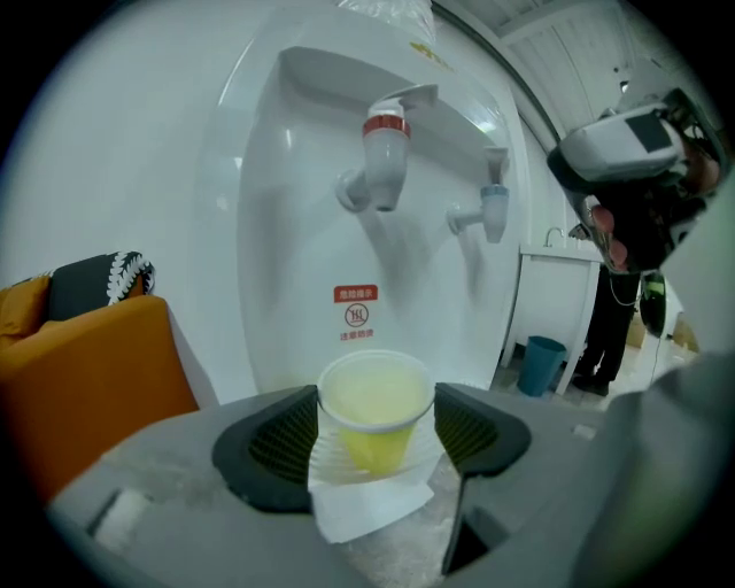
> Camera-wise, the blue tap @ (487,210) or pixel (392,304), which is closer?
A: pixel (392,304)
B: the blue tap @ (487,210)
A
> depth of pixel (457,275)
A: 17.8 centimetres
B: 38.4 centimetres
A
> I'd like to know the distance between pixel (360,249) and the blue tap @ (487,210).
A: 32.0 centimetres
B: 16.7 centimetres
B
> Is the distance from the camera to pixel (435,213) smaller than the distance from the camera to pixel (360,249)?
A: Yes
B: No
B
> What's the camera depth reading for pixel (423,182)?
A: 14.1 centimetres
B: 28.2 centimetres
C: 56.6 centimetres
A
